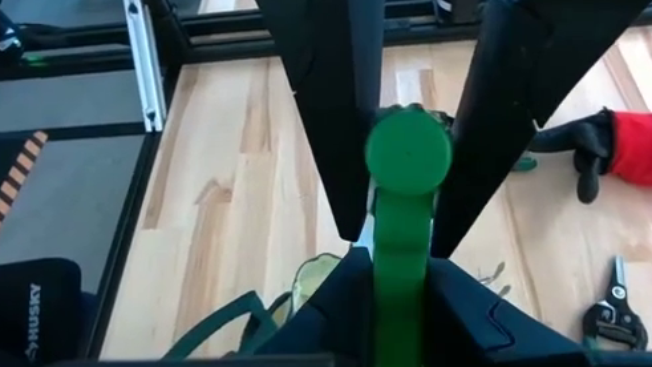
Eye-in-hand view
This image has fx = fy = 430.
So how far is the surface at (566, 265) from the green spray bottle at (403, 247)? Round it.
=> ~35 cm
So how far is the surface at (153, 194) from the surface at (221, 262)? Round it.
=> ~12 cm
So how far is the surface at (575, 79) from the surface at (407, 277)? Round it.
=> ~4 cm
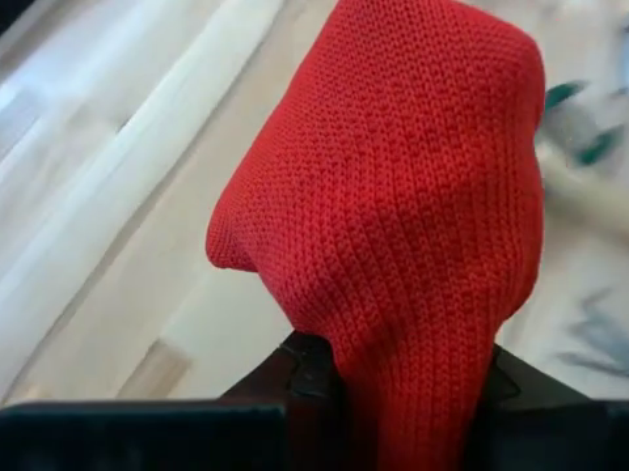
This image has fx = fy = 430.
So how far is the surface at (536, 445) from the surface at (325, 178)? Round it.
=> ~5 cm
So how far is the surface at (177, 304) from the surface at (146, 203)? Round it.
=> ~6 cm
So how far is the red glove at (401, 196) from the surface at (211, 89)? Round it.
=> ~23 cm
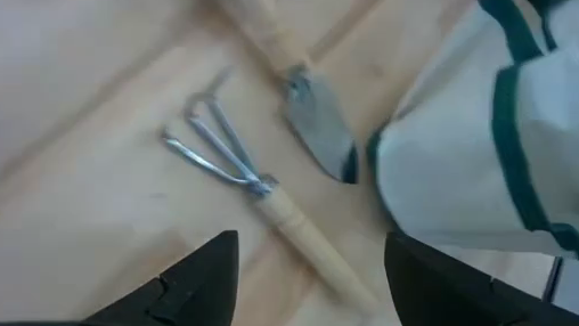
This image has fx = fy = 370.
So how far is the trowel at (314, 119) from the surface at (169, 119)? Round it.
=> ~9 cm
So how far is the surface at (178, 302) from the surface at (296, 75)? Round it.
=> ~16 cm
So how far is the wooden-handled rake at (252, 184) from the surface at (454, 204)? Round it.
=> ~11 cm
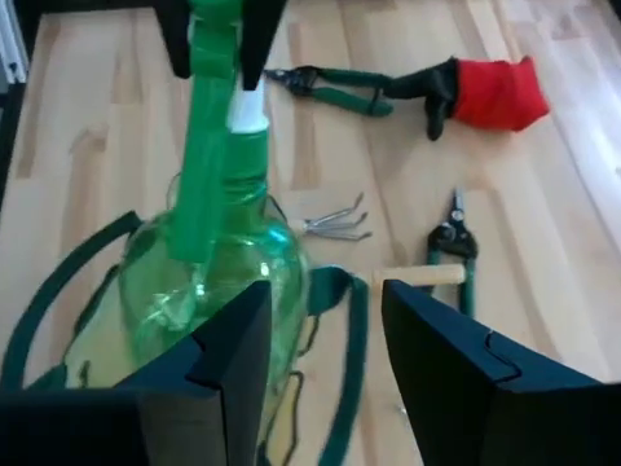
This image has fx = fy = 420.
So how far is the green strap at (355, 343) from the red glove at (492, 91)? Round it.
=> ~32 cm
So how far is the bottle at (223, 273) from the surface at (16, 159)? Round it.
=> ~40 cm
So how far is the surface at (185, 325) from the surface at (516, 192)? Round it.
=> ~39 cm
